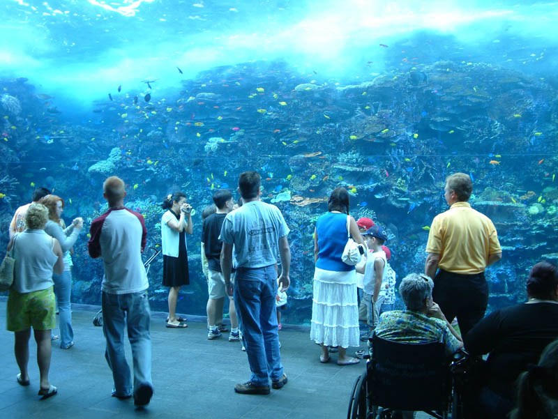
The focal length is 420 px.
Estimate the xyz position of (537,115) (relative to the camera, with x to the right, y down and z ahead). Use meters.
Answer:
(6.88, -2.51, 11.24)

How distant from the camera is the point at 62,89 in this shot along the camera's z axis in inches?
615

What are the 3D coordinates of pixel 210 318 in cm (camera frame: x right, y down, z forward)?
(-80, 129, 498)

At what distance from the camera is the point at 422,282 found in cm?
230

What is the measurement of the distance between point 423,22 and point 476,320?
11.3m

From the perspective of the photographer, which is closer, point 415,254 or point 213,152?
point 415,254

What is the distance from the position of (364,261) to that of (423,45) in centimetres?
1074

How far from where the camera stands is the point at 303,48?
1377cm

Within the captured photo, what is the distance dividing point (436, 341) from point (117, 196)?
7.56ft

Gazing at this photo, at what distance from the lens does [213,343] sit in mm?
4832

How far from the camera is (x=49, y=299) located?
130 inches

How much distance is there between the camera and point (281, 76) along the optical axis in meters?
14.3

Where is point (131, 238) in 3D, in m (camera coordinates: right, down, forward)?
(-1.07, 0.21, 3.08)

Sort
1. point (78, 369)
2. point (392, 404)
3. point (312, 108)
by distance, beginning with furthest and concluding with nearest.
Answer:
point (312, 108), point (78, 369), point (392, 404)

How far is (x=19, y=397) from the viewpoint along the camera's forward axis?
330 cm

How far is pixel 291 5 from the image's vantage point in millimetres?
12867

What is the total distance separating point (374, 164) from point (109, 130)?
9.81m

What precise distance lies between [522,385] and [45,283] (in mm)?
3271

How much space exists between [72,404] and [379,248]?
2.95m

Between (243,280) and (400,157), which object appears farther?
(400,157)

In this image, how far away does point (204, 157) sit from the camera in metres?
12.5

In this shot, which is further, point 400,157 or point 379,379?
point 400,157

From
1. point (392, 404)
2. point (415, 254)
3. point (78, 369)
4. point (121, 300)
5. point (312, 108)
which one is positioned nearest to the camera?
point (392, 404)
